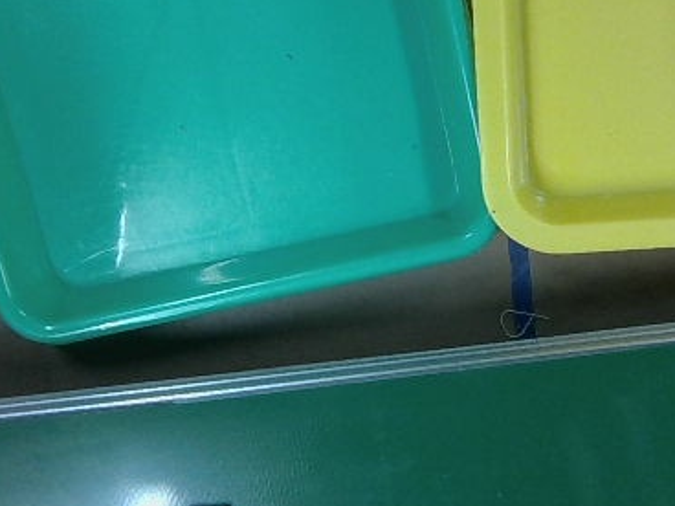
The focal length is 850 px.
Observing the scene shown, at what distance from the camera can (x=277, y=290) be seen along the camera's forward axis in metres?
0.416

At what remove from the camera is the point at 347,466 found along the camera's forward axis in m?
0.383

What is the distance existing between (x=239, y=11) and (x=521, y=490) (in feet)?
0.847

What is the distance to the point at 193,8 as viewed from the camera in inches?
16.29

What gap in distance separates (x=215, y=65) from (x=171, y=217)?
0.079 m

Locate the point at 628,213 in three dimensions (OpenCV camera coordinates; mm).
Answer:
(138, -19, 394)

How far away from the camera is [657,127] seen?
404 mm

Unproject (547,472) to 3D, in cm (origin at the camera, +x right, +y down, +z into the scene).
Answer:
(9.3, 9.7, 37.5)

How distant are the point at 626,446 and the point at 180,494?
0.650 ft

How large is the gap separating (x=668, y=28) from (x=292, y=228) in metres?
0.209

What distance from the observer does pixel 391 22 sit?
40.6cm

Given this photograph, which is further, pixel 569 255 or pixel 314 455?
pixel 569 255

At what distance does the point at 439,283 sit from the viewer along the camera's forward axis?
434 mm

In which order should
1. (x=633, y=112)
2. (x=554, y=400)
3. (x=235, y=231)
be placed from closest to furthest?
(x=554, y=400)
(x=633, y=112)
(x=235, y=231)

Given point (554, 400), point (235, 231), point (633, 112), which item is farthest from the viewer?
point (235, 231)

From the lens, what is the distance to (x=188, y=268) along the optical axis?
1.444ft

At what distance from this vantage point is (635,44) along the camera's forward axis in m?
0.396

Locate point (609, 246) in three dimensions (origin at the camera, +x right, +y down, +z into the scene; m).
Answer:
(0.127, -0.003, 0.390)

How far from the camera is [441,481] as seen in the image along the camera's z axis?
0.380 meters

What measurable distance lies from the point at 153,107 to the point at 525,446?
23.9 centimetres

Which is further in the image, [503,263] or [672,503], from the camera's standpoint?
[503,263]

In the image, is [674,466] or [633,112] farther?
[633,112]

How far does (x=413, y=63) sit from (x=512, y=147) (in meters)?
0.064
